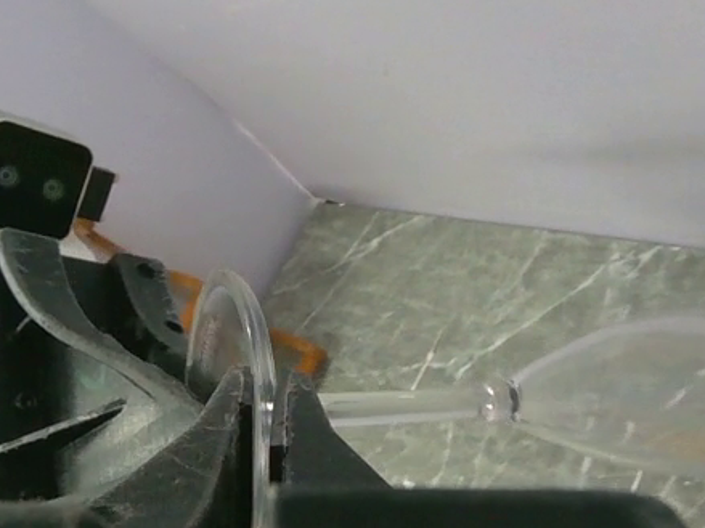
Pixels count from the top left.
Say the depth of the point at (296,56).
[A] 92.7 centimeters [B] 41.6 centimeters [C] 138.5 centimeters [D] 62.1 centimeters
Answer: D
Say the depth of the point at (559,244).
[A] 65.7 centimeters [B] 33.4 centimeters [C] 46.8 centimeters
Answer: A
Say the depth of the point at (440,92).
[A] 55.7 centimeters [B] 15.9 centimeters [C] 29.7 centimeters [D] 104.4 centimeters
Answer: A
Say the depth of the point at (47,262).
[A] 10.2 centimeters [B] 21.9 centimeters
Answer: B
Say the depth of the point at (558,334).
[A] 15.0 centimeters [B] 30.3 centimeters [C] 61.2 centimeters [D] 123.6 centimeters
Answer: C
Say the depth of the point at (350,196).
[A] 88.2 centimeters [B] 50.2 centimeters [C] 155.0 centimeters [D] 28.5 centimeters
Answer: A
